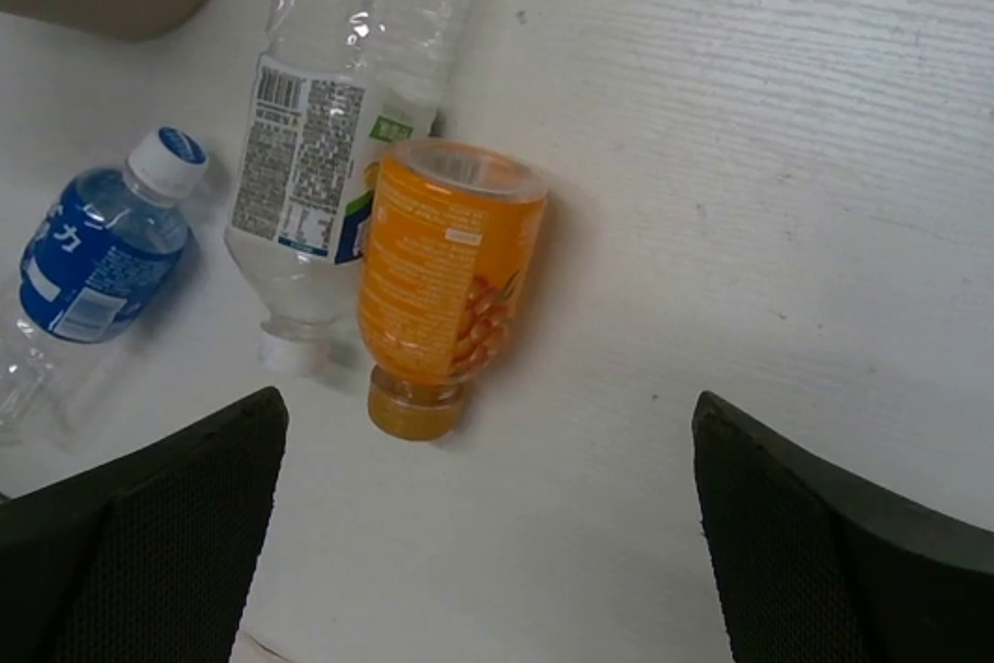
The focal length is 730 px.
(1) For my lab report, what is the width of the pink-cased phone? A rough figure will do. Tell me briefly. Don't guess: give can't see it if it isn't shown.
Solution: can't see it
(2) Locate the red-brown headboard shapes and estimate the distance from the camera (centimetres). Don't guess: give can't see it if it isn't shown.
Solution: can't see it
(3) Is an orange bottle visible? Return a boolean.
Solution: true
